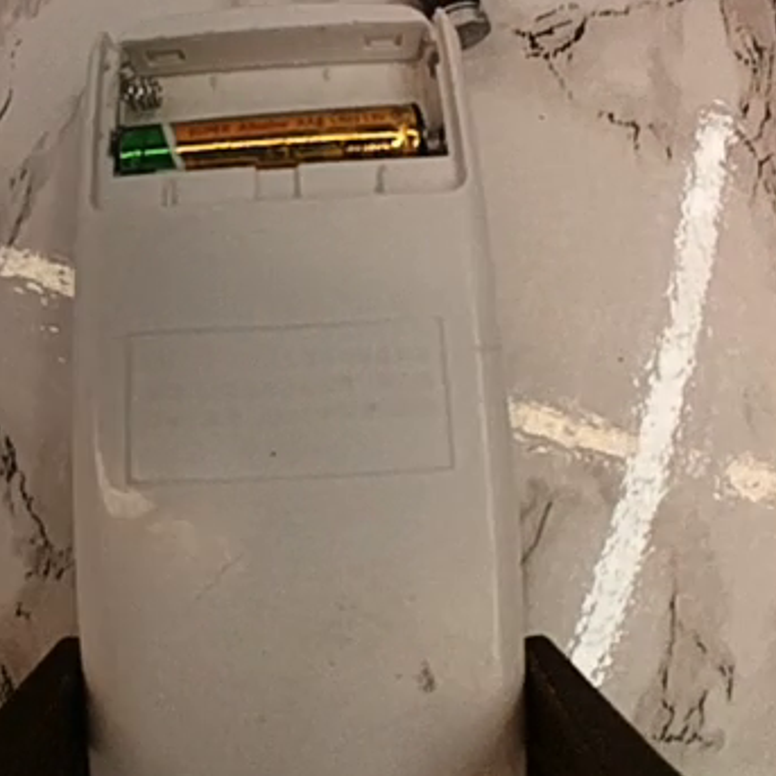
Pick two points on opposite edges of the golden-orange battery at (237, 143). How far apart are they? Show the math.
Real span ≈ 4.2 cm
Edges: (117, 153), (424, 128)
Span in pixels = sqrt((424 - 117)^2 + (153 - 128)^2) = 308 px
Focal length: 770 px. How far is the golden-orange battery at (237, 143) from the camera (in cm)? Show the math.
Distance from the camera = focal length * real span / span in pixels = 770 * 4.2 / 308 = 10.5 cm
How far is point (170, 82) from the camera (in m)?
0.112
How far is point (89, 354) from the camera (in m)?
0.091
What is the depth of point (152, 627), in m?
0.080
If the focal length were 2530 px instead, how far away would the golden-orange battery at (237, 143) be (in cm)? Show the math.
Distance from the camera = focal length * real span / span in pixels = 2530 * 4.2 / 308 = 34.5 cm
